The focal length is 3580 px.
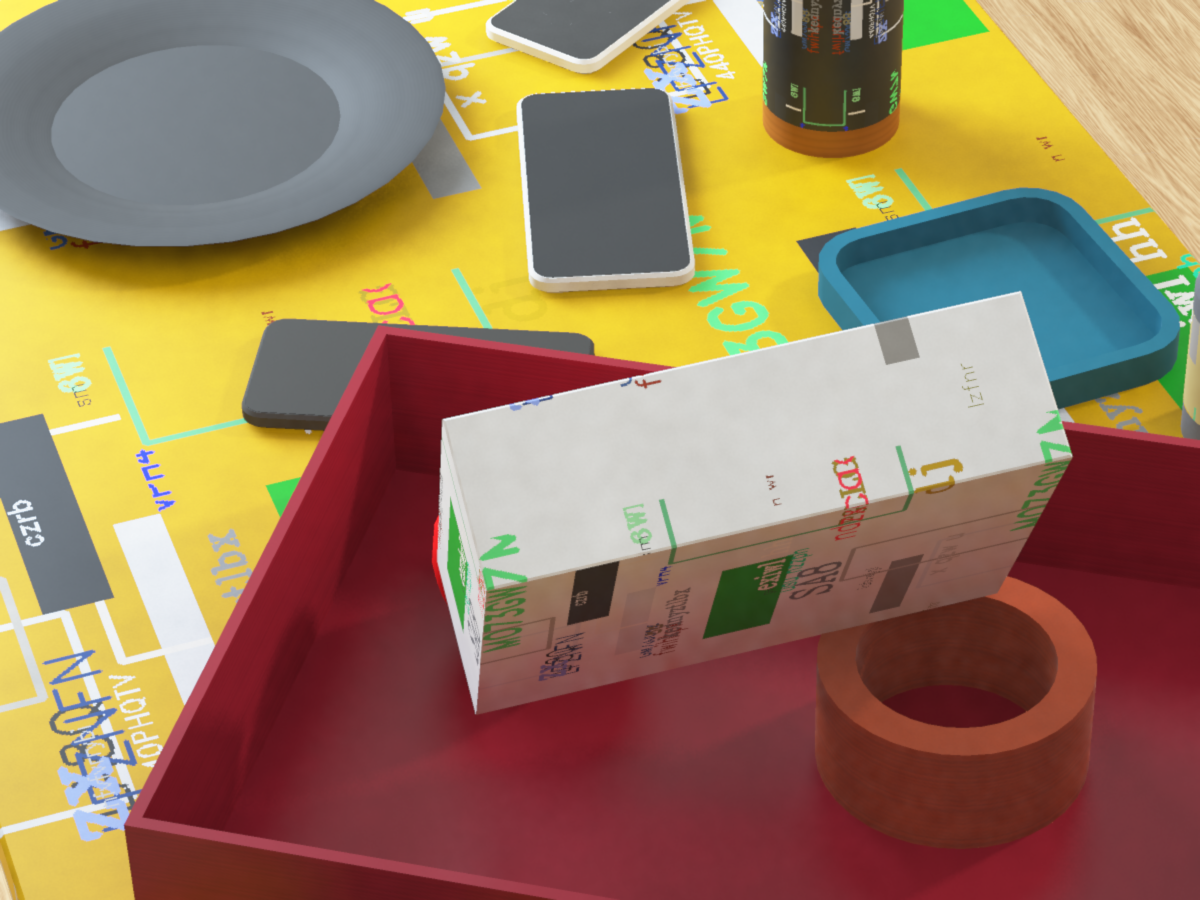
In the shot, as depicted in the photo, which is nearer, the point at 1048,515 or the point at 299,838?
the point at 299,838

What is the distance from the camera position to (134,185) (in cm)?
169.0

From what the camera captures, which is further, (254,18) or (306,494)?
(254,18)

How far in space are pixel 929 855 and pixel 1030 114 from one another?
0.51 metres

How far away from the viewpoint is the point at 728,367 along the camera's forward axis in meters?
1.22

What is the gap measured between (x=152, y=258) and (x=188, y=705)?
1.300 ft

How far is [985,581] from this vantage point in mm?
1349

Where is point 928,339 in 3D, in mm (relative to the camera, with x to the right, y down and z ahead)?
(113, -38, 1229)

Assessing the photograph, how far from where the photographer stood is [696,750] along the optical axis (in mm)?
1382

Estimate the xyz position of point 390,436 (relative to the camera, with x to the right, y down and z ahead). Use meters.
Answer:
(-0.088, -0.006, 1.504)

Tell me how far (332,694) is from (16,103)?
1.491 feet

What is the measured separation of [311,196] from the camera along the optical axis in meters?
1.66

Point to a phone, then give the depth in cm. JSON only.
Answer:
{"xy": [603, 191], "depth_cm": 167.0}

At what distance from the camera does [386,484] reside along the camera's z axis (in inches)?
59.40

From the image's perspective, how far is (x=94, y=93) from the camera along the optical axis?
175.2 centimetres

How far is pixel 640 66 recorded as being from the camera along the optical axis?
69.62 inches

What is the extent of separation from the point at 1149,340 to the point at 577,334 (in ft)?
0.82

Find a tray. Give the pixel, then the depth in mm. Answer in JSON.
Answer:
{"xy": [1005, 252], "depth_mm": 1634}

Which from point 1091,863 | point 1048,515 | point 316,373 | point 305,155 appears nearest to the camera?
point 1091,863
